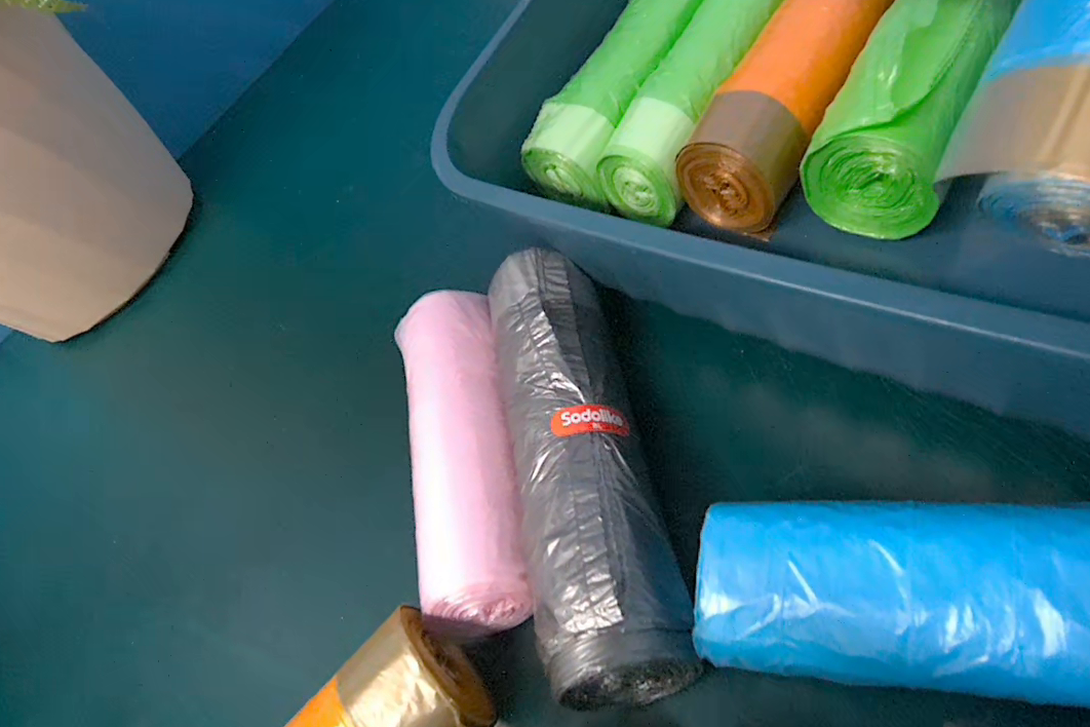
What width must the gripper clear to close on the dark grey roll at (x=616, y=614)? Answer: Approximately 41 millimetres
Work out how far the pink roll at (x=473, y=580) is from the dark grey roll at (x=616, y=614). Answer: Approximately 57 millimetres
Figure out whether the pink roll at (x=473, y=580) or the dark grey roll at (x=616, y=614) is nearer the camera. Answer: The dark grey roll
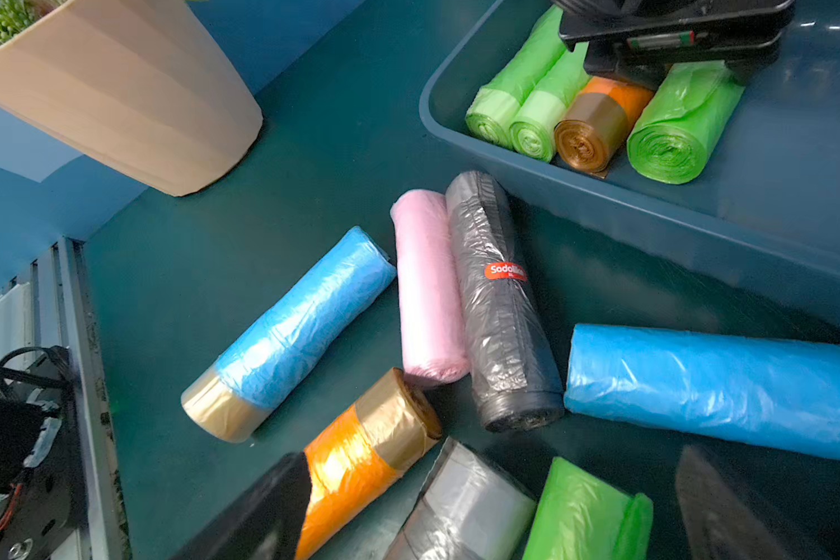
Work out how far the pink roll at (x=431, y=306) is from the bright green roll at (x=677, y=131). Answer: Approximately 175 millimetres
Figure out whether the dark grey roll at (x=513, y=364) or the bright green roll at (x=677, y=131) is nearer the camera. Answer: The dark grey roll
